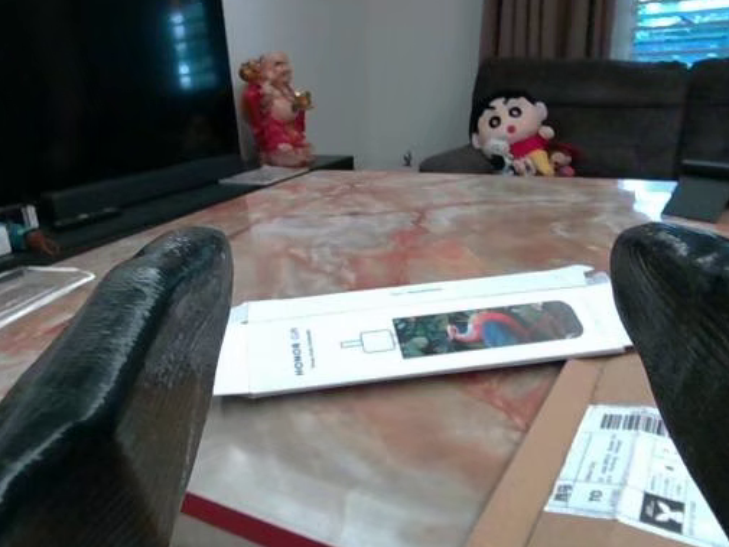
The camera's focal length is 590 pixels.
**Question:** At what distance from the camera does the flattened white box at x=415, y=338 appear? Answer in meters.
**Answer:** 0.403 metres

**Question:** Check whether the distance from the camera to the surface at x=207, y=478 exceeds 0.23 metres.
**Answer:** Yes

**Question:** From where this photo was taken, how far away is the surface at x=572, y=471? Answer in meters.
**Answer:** 0.292 metres

